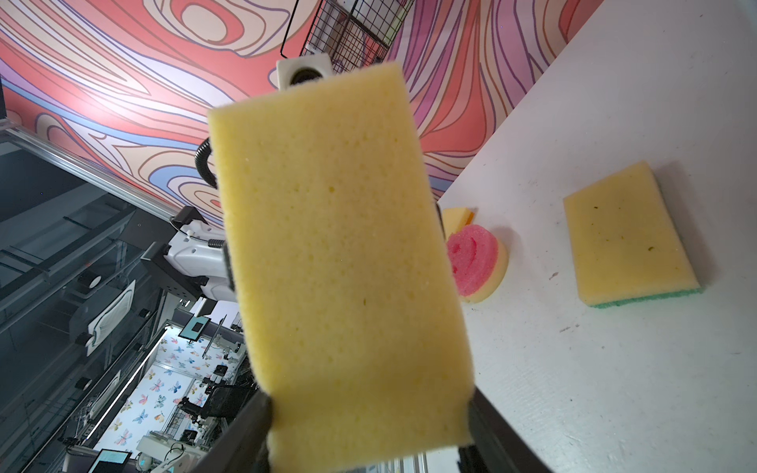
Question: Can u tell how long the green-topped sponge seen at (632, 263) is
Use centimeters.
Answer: 11.6 cm.

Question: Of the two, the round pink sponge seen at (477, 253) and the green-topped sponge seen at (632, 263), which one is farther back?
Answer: The round pink sponge.

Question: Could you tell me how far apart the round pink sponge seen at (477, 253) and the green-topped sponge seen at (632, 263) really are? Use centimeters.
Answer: 15.7 cm.

